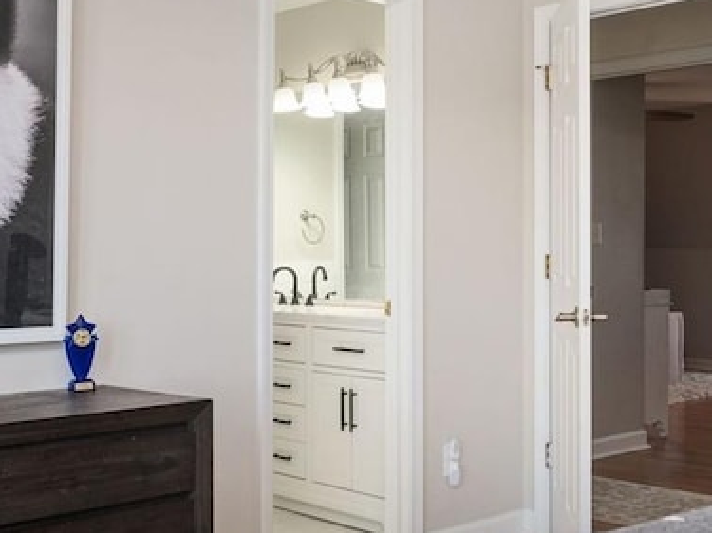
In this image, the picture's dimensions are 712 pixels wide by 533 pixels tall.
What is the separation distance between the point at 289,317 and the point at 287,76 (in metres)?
1.37

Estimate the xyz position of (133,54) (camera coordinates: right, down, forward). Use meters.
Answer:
(-0.66, -0.63, 3.12)

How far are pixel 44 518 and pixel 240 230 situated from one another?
4.08 ft

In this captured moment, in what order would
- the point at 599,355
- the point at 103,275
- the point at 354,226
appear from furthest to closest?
the point at 599,355, the point at 354,226, the point at 103,275

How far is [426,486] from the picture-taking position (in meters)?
4.03

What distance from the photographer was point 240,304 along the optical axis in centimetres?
340

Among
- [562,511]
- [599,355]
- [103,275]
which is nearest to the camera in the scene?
[103,275]

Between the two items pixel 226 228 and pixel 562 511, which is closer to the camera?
pixel 226 228

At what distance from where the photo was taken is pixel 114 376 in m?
3.07

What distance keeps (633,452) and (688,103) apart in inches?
174

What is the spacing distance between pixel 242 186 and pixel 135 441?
108 cm

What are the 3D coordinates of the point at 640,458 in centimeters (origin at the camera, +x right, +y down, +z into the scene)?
(163, 110, 603)

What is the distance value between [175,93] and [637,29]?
3.06 m

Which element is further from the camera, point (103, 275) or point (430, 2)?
point (430, 2)

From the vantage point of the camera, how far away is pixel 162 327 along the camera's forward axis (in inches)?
126

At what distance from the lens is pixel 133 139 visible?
3127 mm

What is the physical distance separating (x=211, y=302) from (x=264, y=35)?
2.94ft

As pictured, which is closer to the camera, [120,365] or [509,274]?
[120,365]

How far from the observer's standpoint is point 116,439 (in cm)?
255

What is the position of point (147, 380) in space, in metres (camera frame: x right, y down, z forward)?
(-0.61, 0.33, 3.15)

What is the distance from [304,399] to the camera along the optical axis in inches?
183

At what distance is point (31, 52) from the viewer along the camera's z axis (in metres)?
2.85

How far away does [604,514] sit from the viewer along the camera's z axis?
4711 millimetres
